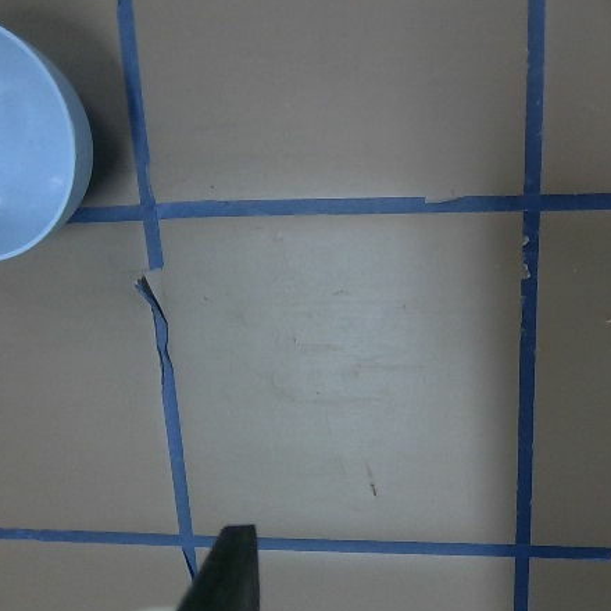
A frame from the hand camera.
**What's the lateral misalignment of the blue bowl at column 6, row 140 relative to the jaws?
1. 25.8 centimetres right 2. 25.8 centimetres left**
2

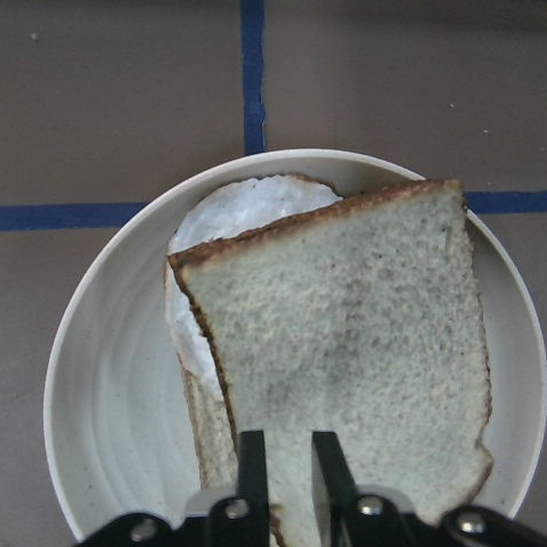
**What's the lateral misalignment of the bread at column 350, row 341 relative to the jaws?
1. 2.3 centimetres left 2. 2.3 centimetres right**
2

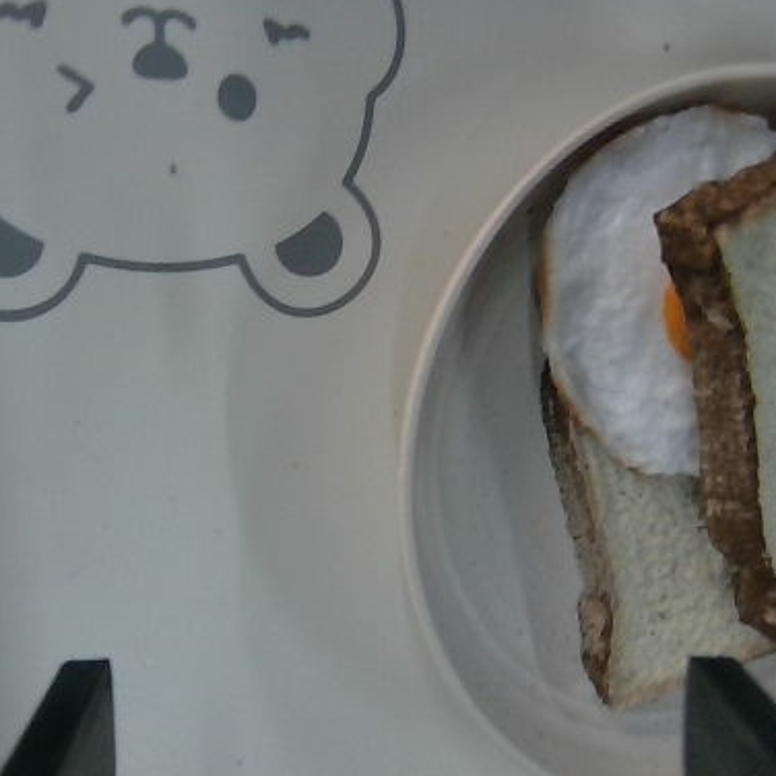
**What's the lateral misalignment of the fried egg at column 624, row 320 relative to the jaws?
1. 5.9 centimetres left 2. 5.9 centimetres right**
2

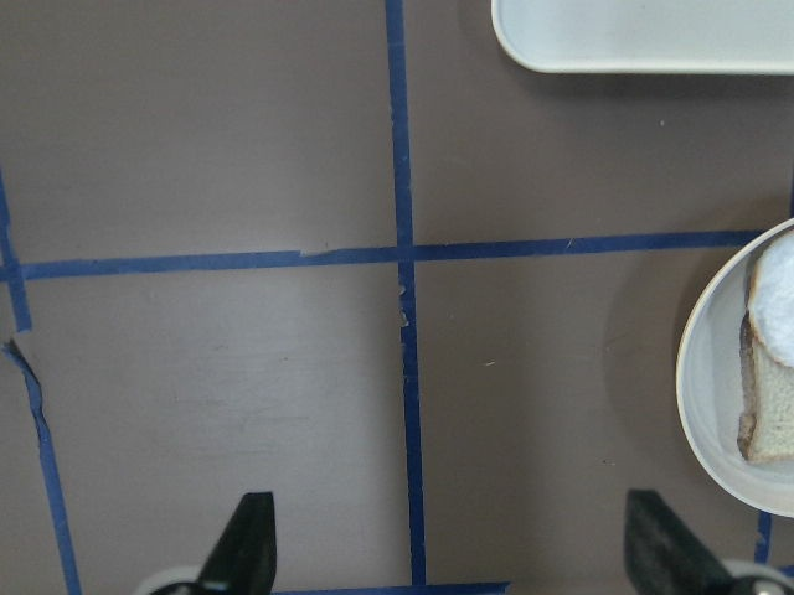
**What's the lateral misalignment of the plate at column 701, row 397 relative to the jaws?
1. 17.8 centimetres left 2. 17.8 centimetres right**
2

